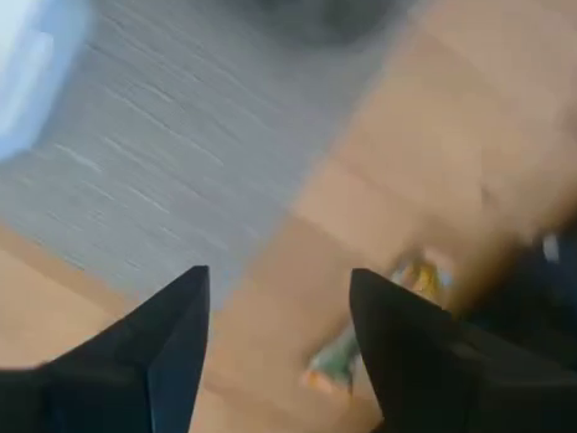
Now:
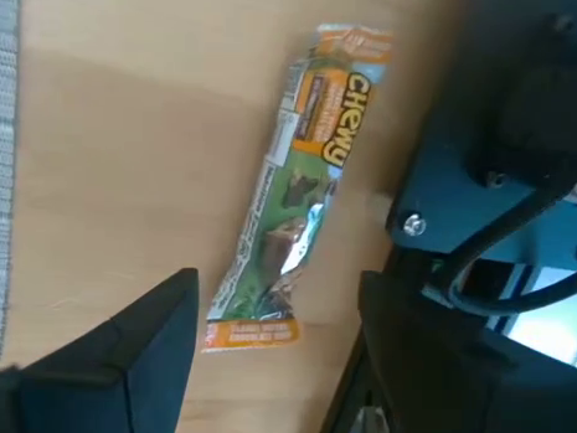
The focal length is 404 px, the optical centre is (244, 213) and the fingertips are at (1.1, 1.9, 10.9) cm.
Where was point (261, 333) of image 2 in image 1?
[332, 386]
